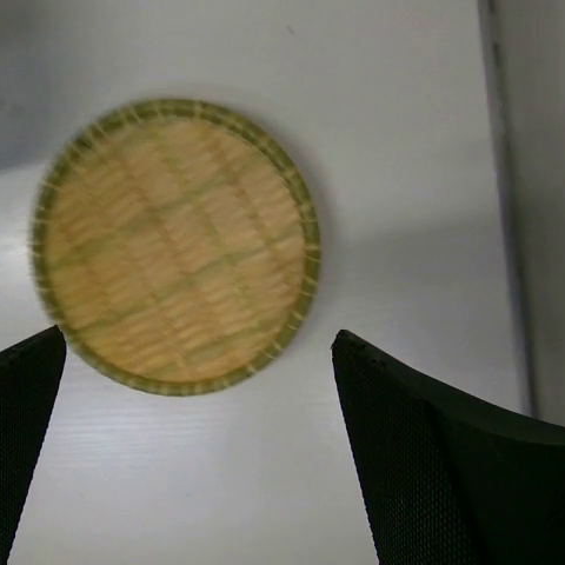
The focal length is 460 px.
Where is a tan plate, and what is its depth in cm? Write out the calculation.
Pixel: (177, 236)
Edge pixels: (94, 125), (259, 368)
Apparent size = sqrt((259 - 94)**2 + (368 - 125)**2) = 294 px
True size ~ 17.5 cm
Distance = focal length * true size / apparent size = 460 * 17.5 / 294 = 27.4 cm
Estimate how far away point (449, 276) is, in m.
0.270
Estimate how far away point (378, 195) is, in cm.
27.0
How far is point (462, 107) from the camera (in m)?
0.255
